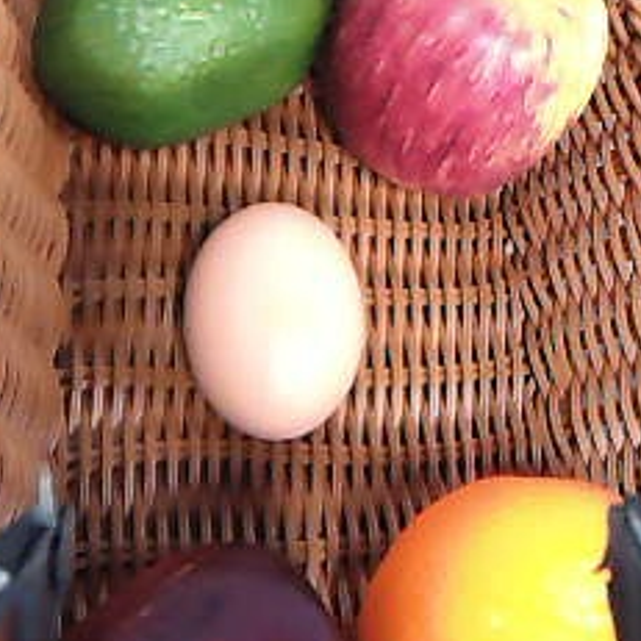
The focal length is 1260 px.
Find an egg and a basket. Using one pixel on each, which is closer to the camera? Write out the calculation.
Egg: pixel (273, 295), depth ≈ 29.5 cm
Basket: pixel (556, 320), depth ≈ 34.9 cm
Comparison: 29.5 < 34.9
Closer to the camera: egg
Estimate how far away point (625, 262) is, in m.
0.34
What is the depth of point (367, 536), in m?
0.32
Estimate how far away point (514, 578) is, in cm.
26.1
